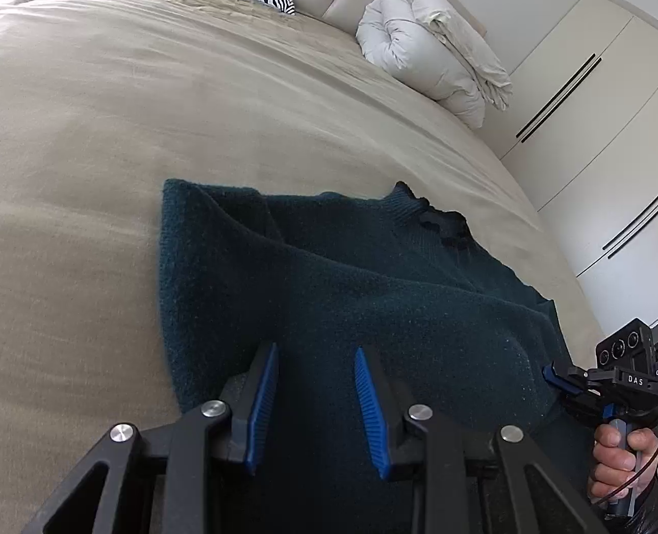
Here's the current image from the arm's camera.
distance from camera to the rolled white duvet at 431,51? In inches, please. A rough figure will do. Write numbers in words.
thirty-six inches
Ranking the spot at 252,524 and the beige bed at 109,122 by distance from the camera, which comes out farther?
the beige bed at 109,122
For this image, determine the depth of the dark teal knit sweater at 365,286. In inches, please. A rough figure will do. Write numbers in words.
seven inches
Of the spot at 305,526 and the spot at 138,191, which sits deeper in the scene?
the spot at 138,191
Distance from camera to the spot at 260,255: does it exceed 9 inches?
no
Could you estimate how much farther the spot at 573,295 is from the camera than the spot at 508,452? In inches, please. A rough figure will do. Write numbers in words.
twenty-four inches
I want to know how far the spot at 106,420 is from the camera. In inches, please. A rough figure will do. Write numbers in words.
three inches
